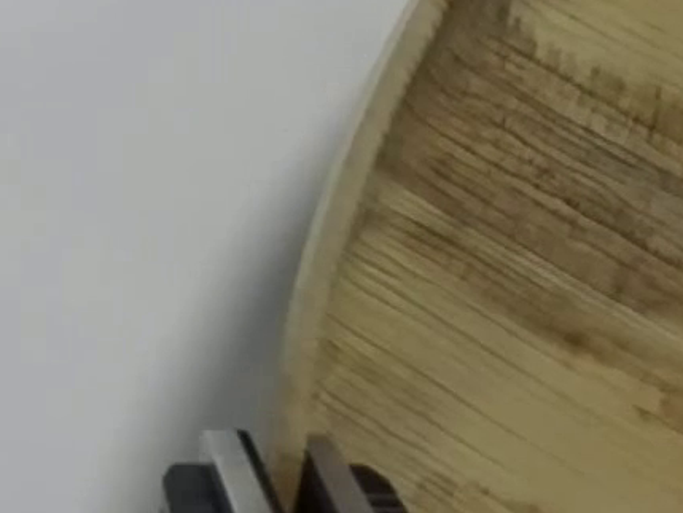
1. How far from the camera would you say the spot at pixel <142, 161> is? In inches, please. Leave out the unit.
8
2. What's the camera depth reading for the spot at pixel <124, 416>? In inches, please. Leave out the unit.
8
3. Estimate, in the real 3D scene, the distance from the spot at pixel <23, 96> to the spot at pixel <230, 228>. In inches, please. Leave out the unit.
2
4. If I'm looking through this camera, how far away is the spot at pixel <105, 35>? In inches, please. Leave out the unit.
8
